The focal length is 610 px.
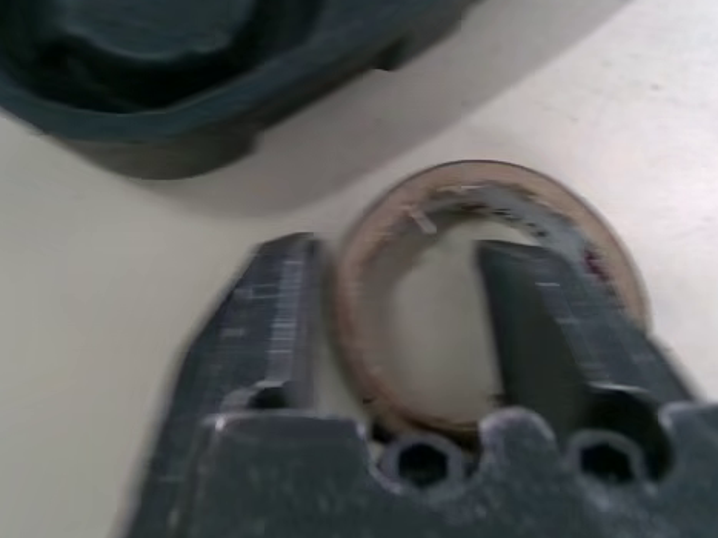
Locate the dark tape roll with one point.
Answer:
(478, 295)

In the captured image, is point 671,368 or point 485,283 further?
point 485,283

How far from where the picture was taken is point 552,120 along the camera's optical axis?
11.6cm

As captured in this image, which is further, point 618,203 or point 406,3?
point 618,203

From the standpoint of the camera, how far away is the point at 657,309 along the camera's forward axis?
11.1 centimetres

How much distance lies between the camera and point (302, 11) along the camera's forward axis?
97 millimetres

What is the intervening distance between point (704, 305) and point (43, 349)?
0.116 meters

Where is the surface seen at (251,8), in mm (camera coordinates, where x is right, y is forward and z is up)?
(-17, 96, 42)

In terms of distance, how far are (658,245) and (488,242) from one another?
0.116 ft

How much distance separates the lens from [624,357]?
6.7 cm

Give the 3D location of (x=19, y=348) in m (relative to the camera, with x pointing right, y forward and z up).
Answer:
(-0.056, 0.101, -0.013)

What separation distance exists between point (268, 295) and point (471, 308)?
4.5 cm

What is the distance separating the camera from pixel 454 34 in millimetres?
118

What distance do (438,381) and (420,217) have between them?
0.028 meters

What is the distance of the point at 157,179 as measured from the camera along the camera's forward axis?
10.7cm

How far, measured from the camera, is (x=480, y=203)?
10.4 cm

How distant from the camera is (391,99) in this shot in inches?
4.52

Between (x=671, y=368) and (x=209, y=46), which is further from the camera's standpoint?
(x=209, y=46)
